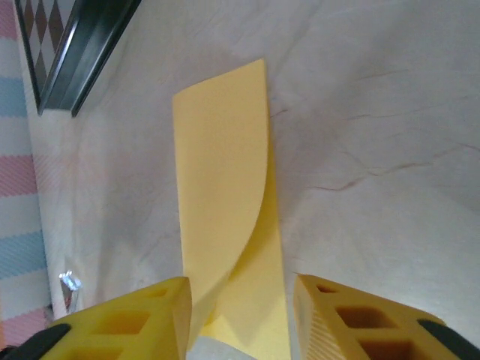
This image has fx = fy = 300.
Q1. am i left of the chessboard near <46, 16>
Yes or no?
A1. no

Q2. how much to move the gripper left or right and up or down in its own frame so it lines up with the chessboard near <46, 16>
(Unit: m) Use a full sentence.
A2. Aligning the claw with the chessboard near <46, 16> in the tool frame takes 0.210 metres to the left and 0.093 metres up.

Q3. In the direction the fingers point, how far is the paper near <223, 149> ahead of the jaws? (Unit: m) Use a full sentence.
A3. The fingertips would draw level with the paper near <223, 149> after a forward move of 0.121 metres.

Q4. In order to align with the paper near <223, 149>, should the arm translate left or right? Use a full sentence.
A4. Relative to my fingers, the paper near <223, 149> is on my left.

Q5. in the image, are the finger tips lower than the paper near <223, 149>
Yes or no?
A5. Yes.

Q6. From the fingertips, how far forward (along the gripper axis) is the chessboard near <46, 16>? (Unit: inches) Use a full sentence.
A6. Counting only the direction the gripper points, the chessboard near <46, 16> is ahead of the jaw tips by 11.6 inches.

